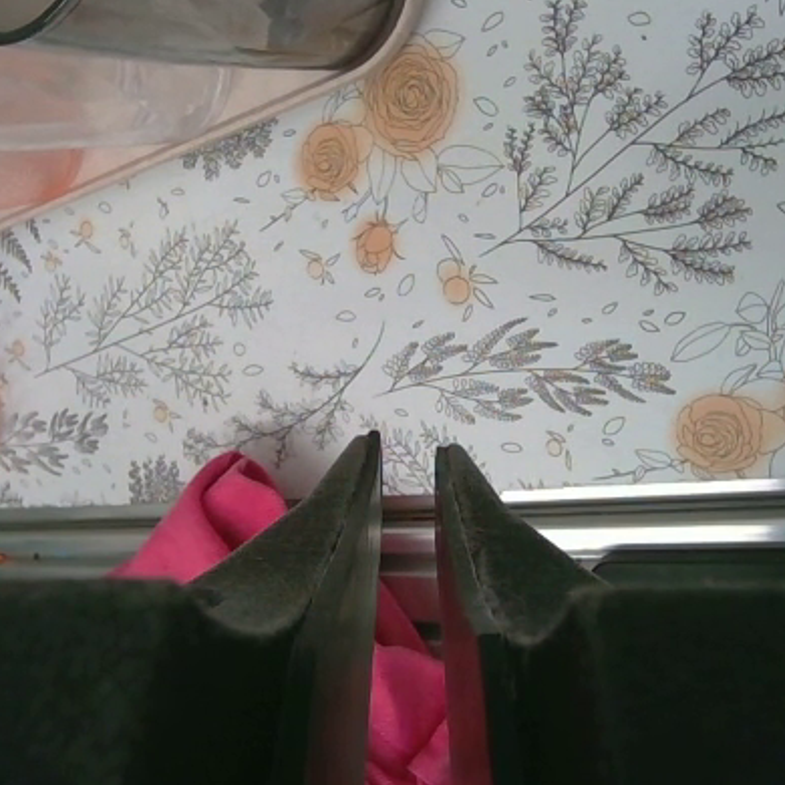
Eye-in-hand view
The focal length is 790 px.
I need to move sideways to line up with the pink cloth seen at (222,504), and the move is 8cm to the left.
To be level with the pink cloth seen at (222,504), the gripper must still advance 8cm.
